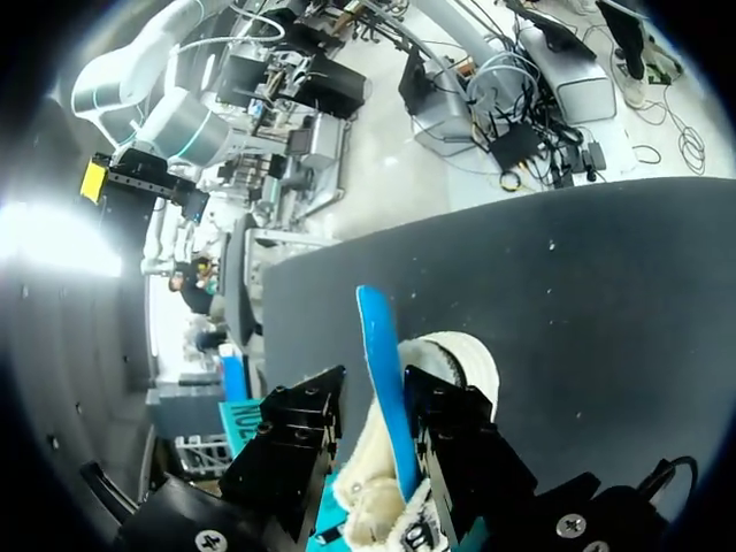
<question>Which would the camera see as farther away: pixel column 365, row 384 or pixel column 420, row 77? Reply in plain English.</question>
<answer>I'd go with pixel column 420, row 77.</answer>
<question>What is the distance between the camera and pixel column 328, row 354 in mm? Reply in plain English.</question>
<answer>Around 333 mm.</answer>
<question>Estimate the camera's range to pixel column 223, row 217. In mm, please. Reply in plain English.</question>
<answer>About 3281 mm.</answer>
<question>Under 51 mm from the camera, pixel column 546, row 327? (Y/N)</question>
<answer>N</answer>
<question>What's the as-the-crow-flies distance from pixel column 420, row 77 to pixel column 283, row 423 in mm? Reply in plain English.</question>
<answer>~1027 mm</answer>
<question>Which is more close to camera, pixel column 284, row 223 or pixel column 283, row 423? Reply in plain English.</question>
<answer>Should be pixel column 283, row 423.</answer>
